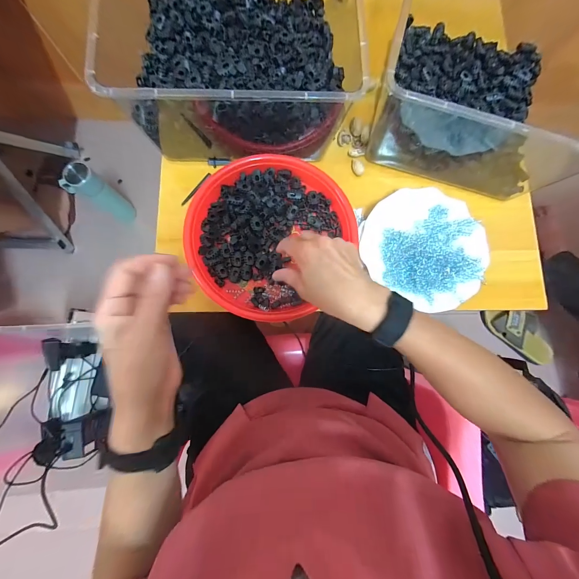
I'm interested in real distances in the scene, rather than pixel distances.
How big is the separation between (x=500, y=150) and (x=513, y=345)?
74.4 centimetres

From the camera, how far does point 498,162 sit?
0.429 meters

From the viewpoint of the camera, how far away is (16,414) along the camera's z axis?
1.811 ft

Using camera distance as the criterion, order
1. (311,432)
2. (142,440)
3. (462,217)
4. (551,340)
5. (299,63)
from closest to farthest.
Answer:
1. (142,440)
2. (311,432)
3. (299,63)
4. (462,217)
5. (551,340)

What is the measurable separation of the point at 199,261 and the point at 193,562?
308mm

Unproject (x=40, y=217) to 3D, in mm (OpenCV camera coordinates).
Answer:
(-745, -216, 818)

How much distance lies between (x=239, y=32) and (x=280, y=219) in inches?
10.91

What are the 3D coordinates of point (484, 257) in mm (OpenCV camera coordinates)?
(288, -48, 404)

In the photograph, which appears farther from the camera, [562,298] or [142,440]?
[562,298]

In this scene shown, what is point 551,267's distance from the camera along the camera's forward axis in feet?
3.224

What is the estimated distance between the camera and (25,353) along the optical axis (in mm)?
768

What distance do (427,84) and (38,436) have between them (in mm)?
1010

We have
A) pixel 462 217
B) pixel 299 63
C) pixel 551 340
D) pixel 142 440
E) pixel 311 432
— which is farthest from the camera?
pixel 551 340

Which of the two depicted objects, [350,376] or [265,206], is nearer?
[265,206]

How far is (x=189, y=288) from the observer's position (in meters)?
0.255

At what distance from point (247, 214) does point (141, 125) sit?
0.171m

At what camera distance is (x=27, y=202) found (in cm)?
77.8

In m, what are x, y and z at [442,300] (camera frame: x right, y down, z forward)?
(0.222, 0.015, 0.395)

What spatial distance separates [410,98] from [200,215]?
29.9cm

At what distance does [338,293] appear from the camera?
0.278 metres

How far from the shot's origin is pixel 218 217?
399 mm

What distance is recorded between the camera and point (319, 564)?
7.39 inches

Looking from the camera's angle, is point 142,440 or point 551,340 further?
point 551,340
